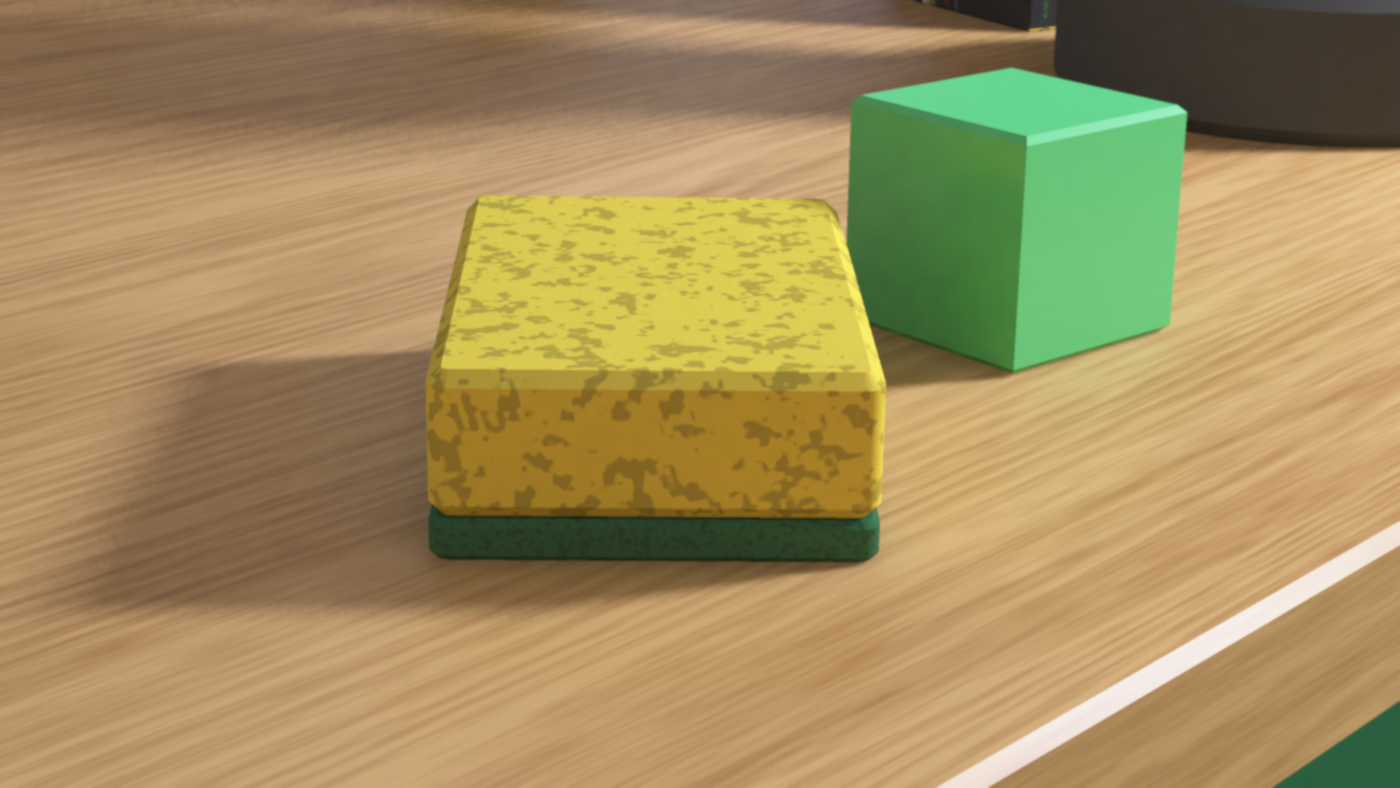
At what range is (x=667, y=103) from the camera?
0.602 meters

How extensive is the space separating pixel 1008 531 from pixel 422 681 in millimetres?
91

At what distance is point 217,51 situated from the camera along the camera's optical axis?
651 mm

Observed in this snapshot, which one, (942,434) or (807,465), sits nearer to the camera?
(807,465)

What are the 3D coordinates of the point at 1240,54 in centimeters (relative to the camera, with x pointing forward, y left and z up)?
(56.7, -12.0, 7.6)

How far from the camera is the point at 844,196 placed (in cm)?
52.3

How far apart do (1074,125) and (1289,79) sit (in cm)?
17.1

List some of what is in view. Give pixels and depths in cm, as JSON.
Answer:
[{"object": "sponge", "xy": [654, 385], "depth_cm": 33.1}]

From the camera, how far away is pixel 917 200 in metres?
0.423

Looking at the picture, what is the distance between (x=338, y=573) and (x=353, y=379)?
0.259ft

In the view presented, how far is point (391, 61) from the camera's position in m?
0.642

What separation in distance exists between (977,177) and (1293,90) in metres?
0.179

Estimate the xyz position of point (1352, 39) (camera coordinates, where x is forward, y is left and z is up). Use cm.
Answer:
(55.9, -14.3, 7.8)

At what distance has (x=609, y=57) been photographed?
0.652m

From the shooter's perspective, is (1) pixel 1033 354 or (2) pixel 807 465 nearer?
(2) pixel 807 465

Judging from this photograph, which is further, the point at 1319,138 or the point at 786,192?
the point at 1319,138

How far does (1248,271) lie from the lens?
47.5cm

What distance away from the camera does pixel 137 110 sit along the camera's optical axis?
58.6 centimetres
